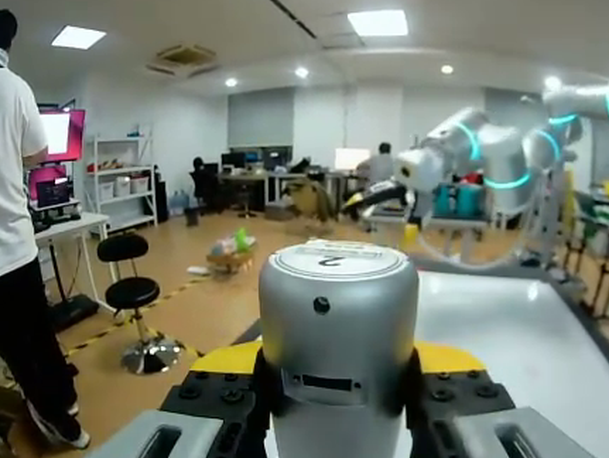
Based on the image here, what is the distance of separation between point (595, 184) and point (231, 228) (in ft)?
19.267

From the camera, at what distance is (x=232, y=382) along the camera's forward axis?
0.076 m

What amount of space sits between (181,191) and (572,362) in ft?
19.004

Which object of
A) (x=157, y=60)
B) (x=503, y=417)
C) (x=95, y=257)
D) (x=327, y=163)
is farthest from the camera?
(x=327, y=163)

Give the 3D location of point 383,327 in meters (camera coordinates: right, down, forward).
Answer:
(0.020, 0.026, 0.073)

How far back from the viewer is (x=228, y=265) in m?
2.753

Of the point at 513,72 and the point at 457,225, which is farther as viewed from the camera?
the point at 513,72

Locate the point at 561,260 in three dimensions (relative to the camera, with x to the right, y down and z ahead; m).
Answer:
(2.339, 0.332, 1.999)

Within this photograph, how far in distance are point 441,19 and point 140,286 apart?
3511mm

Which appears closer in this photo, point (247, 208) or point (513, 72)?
point (513, 72)

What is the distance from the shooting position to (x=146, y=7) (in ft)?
6.670

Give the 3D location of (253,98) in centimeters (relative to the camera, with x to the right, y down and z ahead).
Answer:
(-104.7, -251.7, 540.0)

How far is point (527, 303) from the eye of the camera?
1.644ft

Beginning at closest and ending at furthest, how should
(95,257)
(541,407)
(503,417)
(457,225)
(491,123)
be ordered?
(503,417), (541,407), (491,123), (457,225), (95,257)

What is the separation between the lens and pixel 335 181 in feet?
15.949

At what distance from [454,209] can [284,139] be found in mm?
4320

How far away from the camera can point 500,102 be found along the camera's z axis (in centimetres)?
390.5

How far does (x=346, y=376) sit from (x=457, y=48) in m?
4.216

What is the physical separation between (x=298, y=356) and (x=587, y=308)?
8.307ft

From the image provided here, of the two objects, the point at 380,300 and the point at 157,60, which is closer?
the point at 380,300

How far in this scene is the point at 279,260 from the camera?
0.086 metres

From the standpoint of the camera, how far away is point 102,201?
365.6 centimetres

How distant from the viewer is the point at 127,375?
4.204ft
